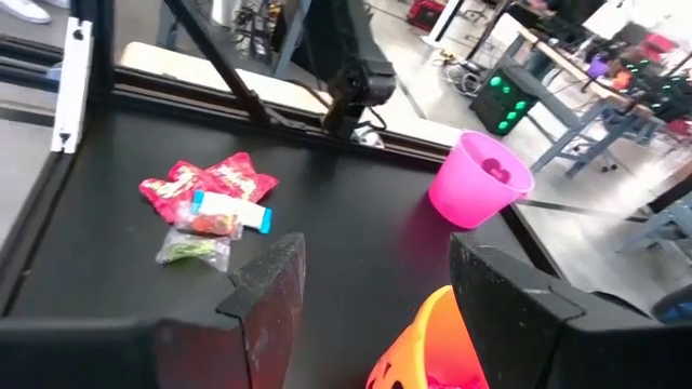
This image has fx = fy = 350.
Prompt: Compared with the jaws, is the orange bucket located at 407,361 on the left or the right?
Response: Right

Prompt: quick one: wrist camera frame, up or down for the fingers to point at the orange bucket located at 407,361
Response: Down

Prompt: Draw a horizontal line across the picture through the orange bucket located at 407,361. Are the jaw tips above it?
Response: Yes

